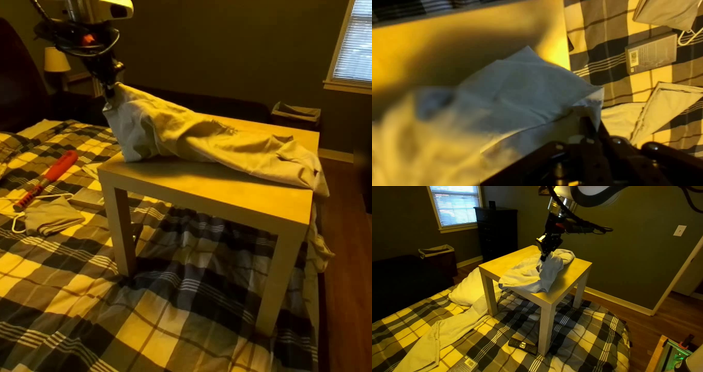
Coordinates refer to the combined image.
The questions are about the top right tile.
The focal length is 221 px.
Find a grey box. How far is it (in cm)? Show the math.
Pixel: (651, 54)
Endpoints: (626, 59), (676, 46)
Apparent size = sqrt((676 - 626)^2 + (59 - 46)^2) = 52 px
Physical size: about 18.1 cm
Distance = focal length * physical size / apparent size = 221 * 18.1 / 52 = 76.9 cm
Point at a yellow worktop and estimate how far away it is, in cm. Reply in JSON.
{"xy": [381, 48], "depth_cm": 28.8}
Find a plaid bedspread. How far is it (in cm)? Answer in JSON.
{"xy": [595, 30], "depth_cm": 72.5}
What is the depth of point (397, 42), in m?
0.286
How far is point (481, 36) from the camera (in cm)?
29.3
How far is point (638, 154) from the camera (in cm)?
10.9
